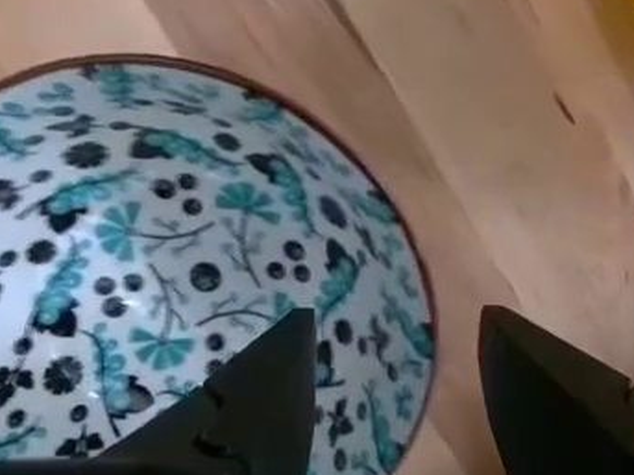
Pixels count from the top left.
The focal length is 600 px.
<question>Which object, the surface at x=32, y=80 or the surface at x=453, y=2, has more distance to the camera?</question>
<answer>the surface at x=453, y=2</answer>
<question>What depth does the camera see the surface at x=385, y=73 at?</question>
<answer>6.4 in</answer>
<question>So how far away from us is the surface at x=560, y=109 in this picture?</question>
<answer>6.4 in</answer>
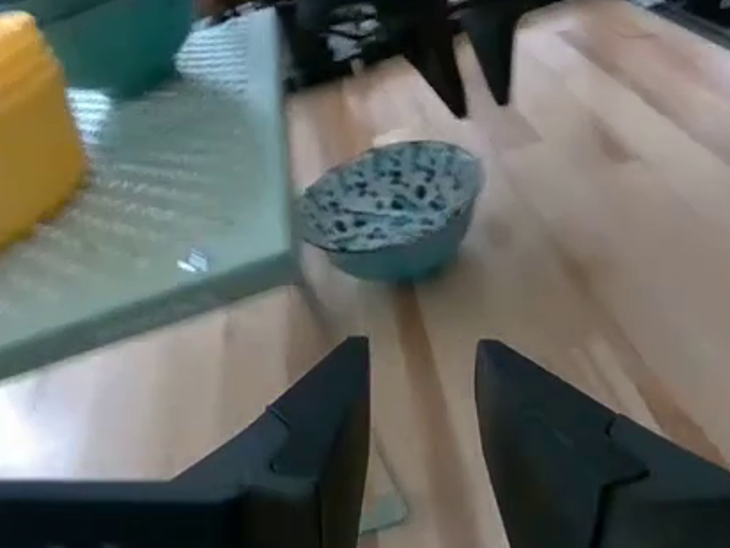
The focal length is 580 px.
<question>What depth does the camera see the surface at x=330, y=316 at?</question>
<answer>15.6 in</answer>
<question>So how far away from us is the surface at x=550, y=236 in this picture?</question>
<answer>15.0 in</answer>
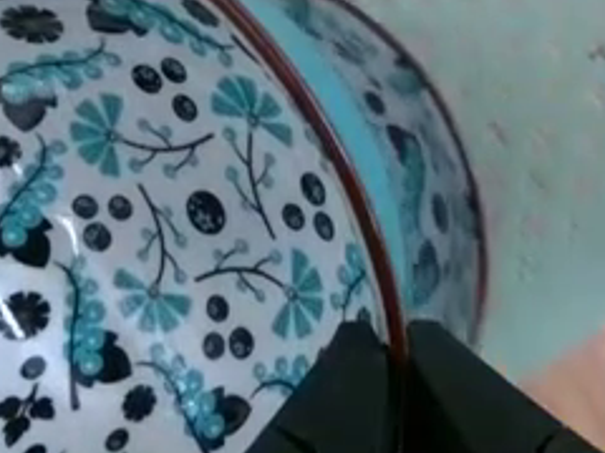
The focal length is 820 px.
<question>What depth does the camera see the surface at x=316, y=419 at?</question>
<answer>3.0 in</answer>
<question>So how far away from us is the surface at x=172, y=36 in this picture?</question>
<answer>5.7 in</answer>
